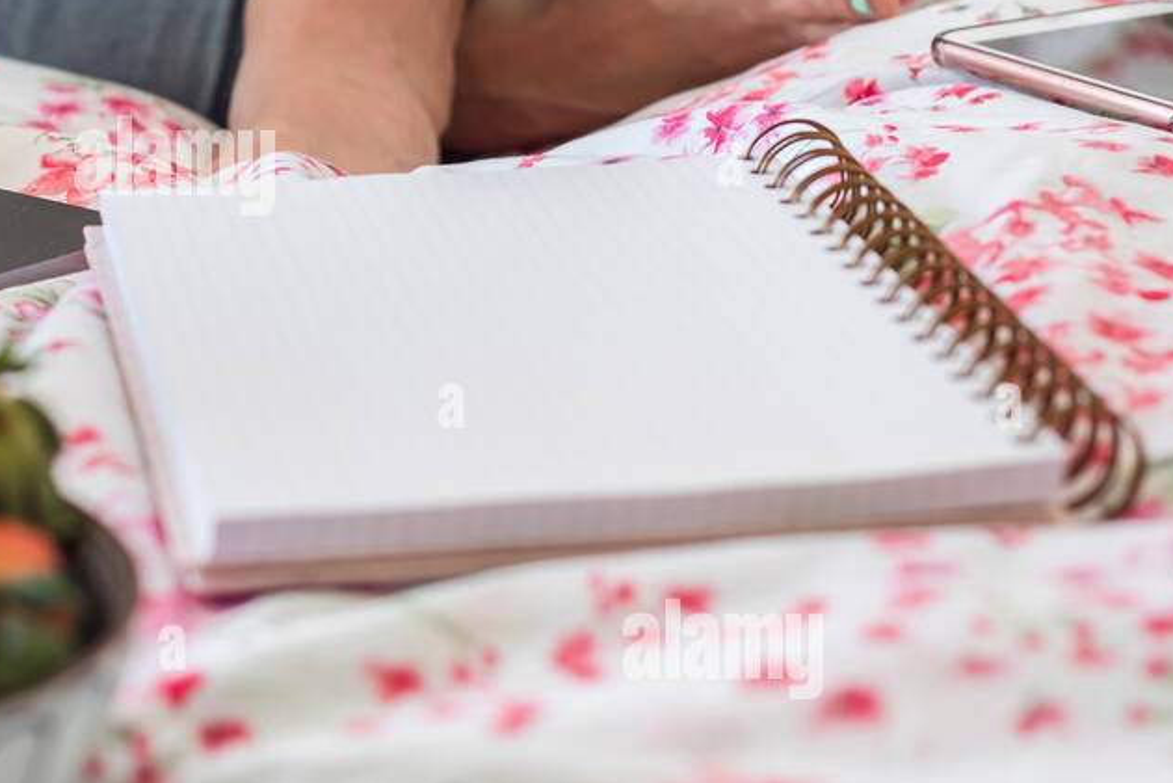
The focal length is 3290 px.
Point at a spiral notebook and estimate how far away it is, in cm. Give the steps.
Position in the image: (577, 363)
Edges: (119, 363), (1127, 428)
Size in pixels = √((1127 - 119)² + (428 - 363)²) = 1010 px
Actual size ≈ 19.9 cm
Distance from the camera = focal length × actual size / size in pixels = 3290 × 19.9 / 1010 = 64.8 cm
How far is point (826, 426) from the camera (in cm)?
62.4
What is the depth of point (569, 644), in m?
0.59
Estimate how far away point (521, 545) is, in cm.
61.2
